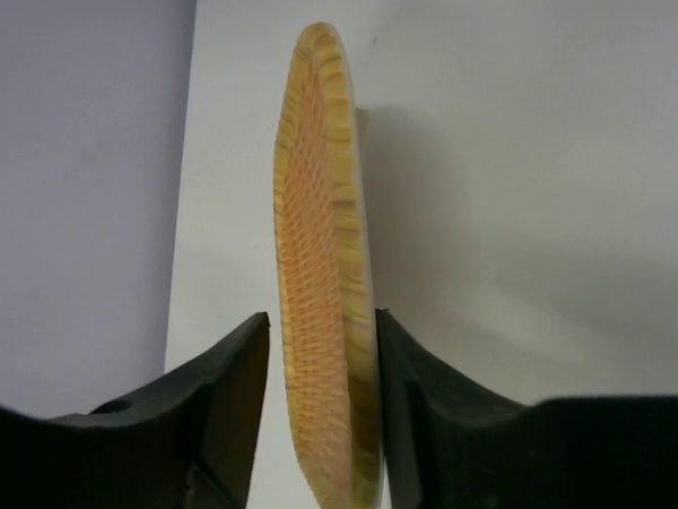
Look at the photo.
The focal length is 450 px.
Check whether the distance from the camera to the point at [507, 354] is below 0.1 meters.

no

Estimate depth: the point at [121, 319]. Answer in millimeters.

472 millimeters

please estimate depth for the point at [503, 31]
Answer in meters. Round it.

0.20 meters

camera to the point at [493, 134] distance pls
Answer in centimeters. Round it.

20 centimeters

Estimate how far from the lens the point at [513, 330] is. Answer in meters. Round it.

0.19 meters

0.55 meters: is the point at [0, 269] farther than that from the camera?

no

